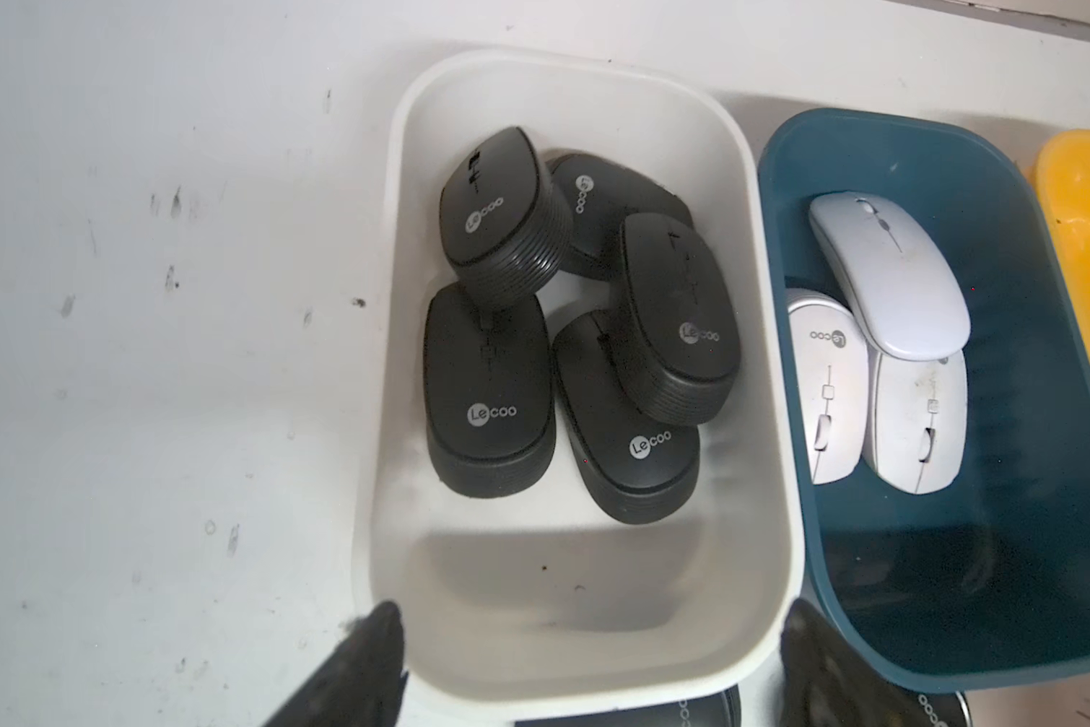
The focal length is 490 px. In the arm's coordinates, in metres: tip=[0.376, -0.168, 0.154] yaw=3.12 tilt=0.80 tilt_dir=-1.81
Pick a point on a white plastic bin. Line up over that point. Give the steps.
White plastic bin: at (574, 598)
Where the gripper would land: (523, 559)
Error right in the picture ≈ 0.024 m
Error up in the picture ≈ -0.015 m
Picture right, in the arm's axes = (cos(yaw), sin(yaw)) = (cos(3.12), sin(3.12)) = (-1.000, 0.022)
Picture up, in the arm's axes = (-sin(yaw), cos(yaw)) = (-0.022, -1.000)
Move = error right × picture right + error up × picture up = 0.024 × (-1.000, 0.022) + (-0.015) × (-0.022, -1.000) = (-0.024, 0.016) m
New position = tip + move = (0.376, -0.168) + (-0.024, 0.016) = (0.352, -0.152) m
Distance to move = √((-0.024)² + 0.016²) = 0.029 m
Lined up already (within 0.02 m)? 0.029 ≥ 0.02, so no
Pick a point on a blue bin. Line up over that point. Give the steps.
Blue bin: at (988, 582)
Where the gripper would land: (523, 559)
Error right in the picture ≈ 0.242 m
Error up in the picture ≈ -0.014 m
Picture right, in the arm's axes = (cos(yaw), sin(yaw)) = (cos(3.12), sin(3.12)) = (-1.000, 0.022)
Picture up, in the arm's axes = (-sin(yaw), cos(yaw)) = (-0.022, -1.000)
Move = error right × picture right + error up × picture up = 0.242 × (-1.000, 0.022) + (-0.014) × (-0.022, -1.000) = (-0.242, 0.019) m
New position = tip + move = (0.376, -0.168) + (-0.242, 0.019) = (0.134, -0.149) m
Distance to move = √((-0.242)² + 0.019²) = 0.243 m
Lined up already (within 0.02 m)? 0.243 ≥ 0.02, so no
